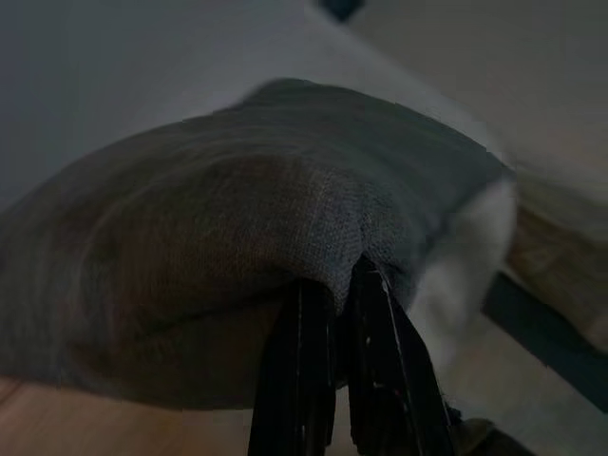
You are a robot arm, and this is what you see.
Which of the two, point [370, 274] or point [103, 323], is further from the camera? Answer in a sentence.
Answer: Point [103, 323] is deeper.
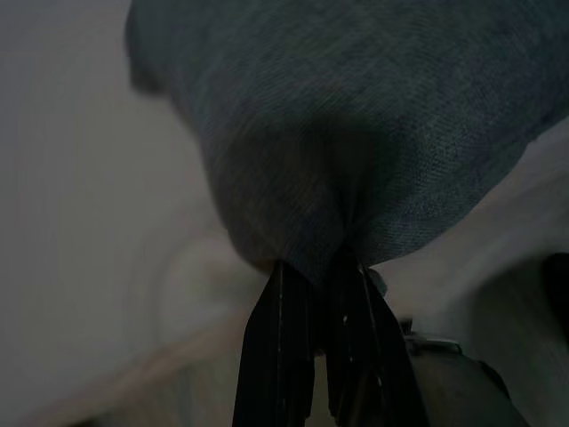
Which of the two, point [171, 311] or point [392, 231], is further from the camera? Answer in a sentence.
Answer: Point [171, 311] is deeper.
